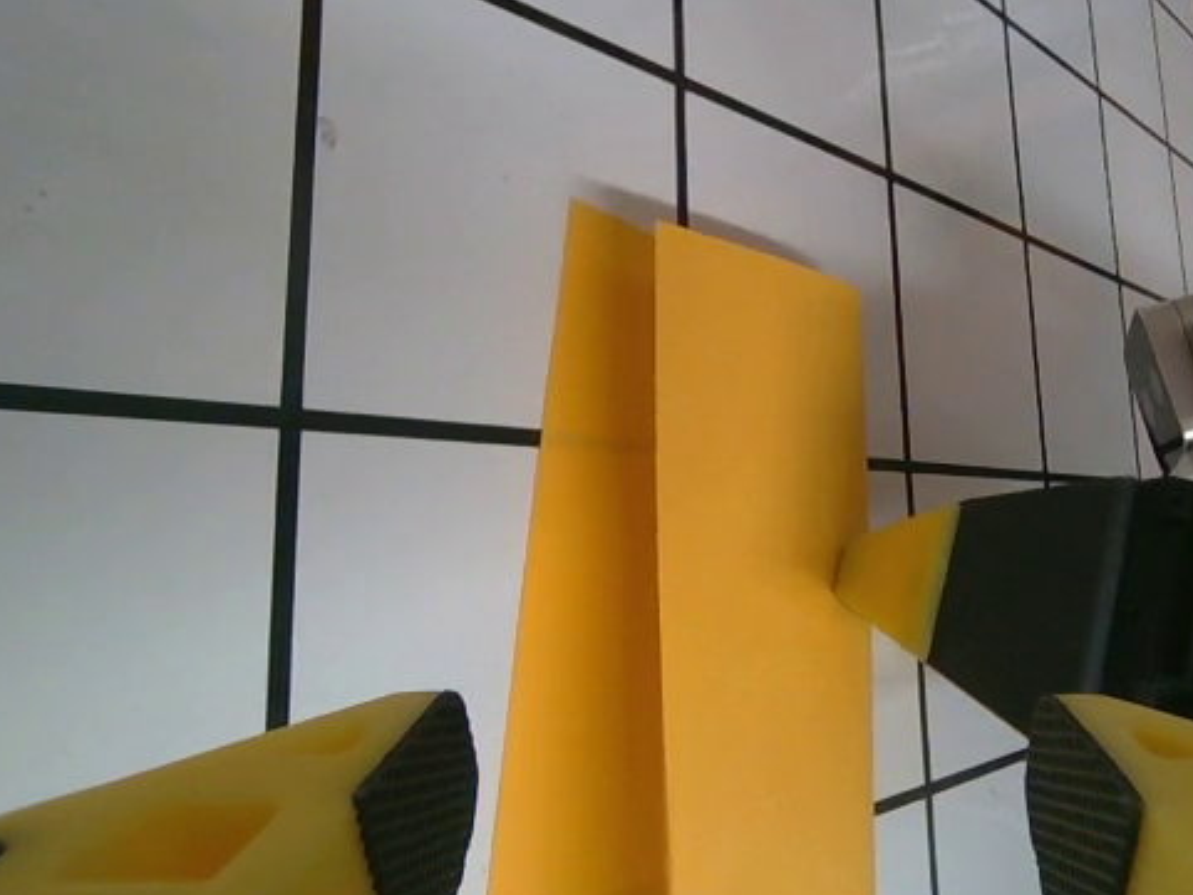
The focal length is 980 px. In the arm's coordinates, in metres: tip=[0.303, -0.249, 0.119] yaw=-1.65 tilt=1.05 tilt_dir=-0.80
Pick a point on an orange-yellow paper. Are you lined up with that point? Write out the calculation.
Orange-yellow paper: at (760, 474)
Going straight down, the gripper lands at: (257, 690)
Error right in the picture: about 0.111 m
Error up in the picture: about 0.048 m
Picture right, in the arm's axes = (cos(yaw), sin(yaw)) = (cos(-1.65), sin(-1.65)) = (-0.079, -0.997)
Picture up, in the arm's axes = (-sin(yaw), cos(yaw)) = (0.997, -0.079)
Move = error right * picture right + error up * picture up = 0.111 * (-0.079, -0.997) + 0.048 * (0.997, -0.079) = (0.039, -0.114) m
New position = tip + move = (0.303, -0.249) + (0.039, -0.114) = (0.342, -0.363) m
Length of the move = sqrt(0.039^2 + (-0.114)^2) = 0.120 m
Lined up (within 0.02 m)? 0.120 >= 0.02, so no
